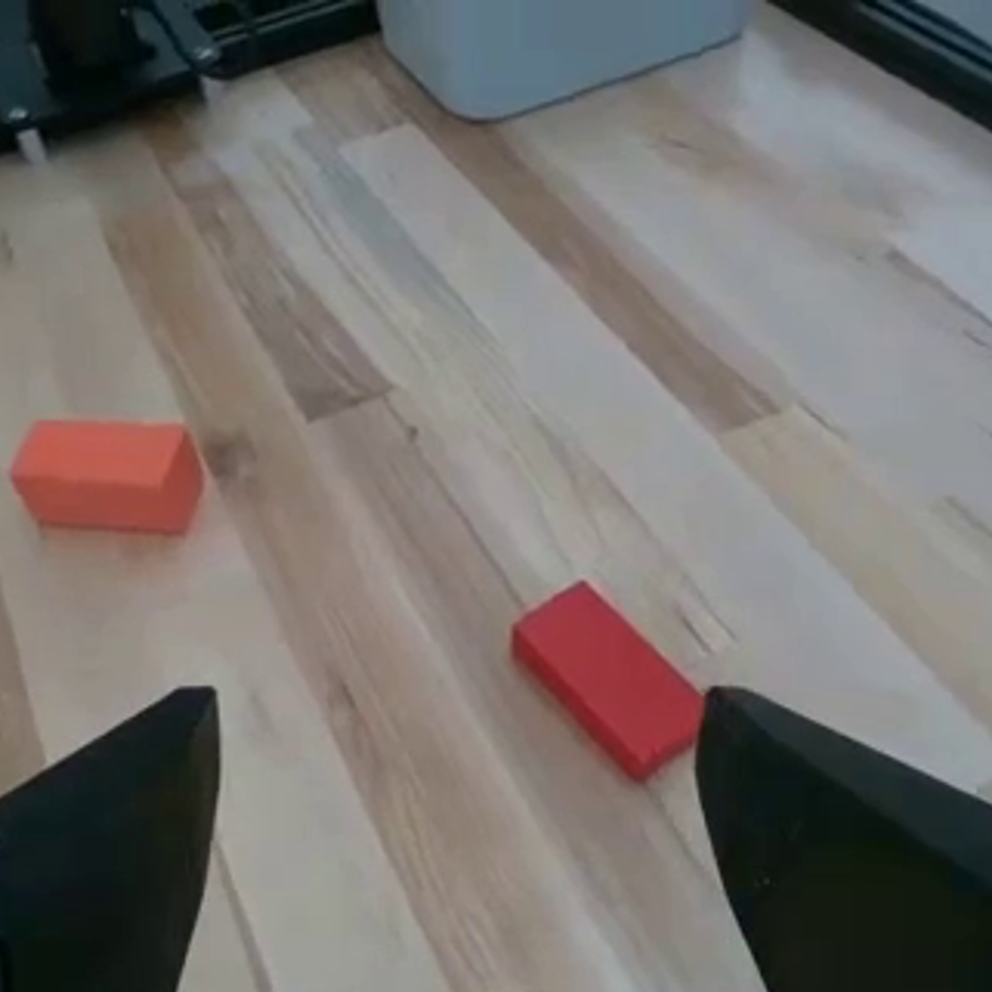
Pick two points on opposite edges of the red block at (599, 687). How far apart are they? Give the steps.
Physical size ≈ 3.2 cm
Opposite edges: (573, 714), (645, 641)
Size in the image = √((645 − 573)² + (714 − 641)²) = 103 px
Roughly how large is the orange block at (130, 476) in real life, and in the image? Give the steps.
Physical size ≈ 6.8 cm
Opposite edges: (14, 468), (202, 481)
Size in the image = √((202 − 14)² + (481 − 468)²) = 188 px
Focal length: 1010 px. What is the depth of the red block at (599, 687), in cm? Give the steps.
Depth = focal length × physical size / size in the image = 1010 × 3.2 / 103 = 31.4 cm
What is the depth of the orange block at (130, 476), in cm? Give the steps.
Depth = focal length × physical size / size in the image = 1010 × 6.8 / 188 = 36.5 cm
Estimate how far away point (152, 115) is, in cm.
57.3
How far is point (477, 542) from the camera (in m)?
0.360
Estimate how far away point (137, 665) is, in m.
0.344
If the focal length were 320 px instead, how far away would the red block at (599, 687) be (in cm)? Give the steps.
Depth = focal length × physical size / size in the image = 320 × 3.2 / 103 = 9.9 cm
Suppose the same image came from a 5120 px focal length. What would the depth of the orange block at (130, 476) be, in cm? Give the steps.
Depth = focal length × physical size / size in the image = 5120 × 6.8 / 188 = 185.2 cm
